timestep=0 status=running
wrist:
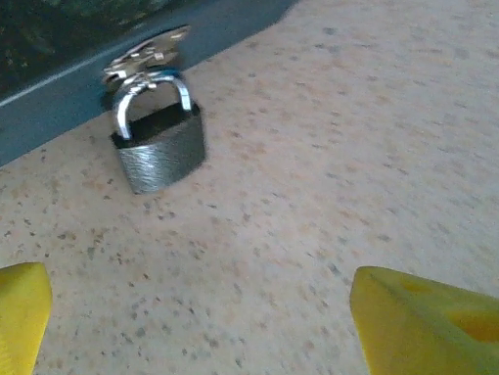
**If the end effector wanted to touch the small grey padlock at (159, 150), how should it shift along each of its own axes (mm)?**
13 millimetres left, then 14 millimetres up, then 45 millimetres forward.

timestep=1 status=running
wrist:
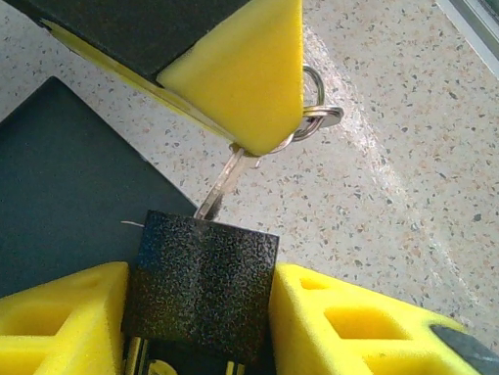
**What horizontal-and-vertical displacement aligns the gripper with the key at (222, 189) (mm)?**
6 millimetres right, then 20 millimetres up.

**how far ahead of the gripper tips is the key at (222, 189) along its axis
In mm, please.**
Around 13 millimetres.

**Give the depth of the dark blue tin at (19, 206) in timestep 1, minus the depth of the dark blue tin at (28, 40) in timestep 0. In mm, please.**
30 millimetres.

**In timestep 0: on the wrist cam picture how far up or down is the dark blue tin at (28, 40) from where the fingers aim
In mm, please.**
57 millimetres up.

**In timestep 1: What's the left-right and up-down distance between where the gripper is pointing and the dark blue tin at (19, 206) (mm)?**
49 millimetres left, then 11 millimetres up.

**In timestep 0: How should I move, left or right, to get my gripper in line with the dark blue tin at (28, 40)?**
Left.

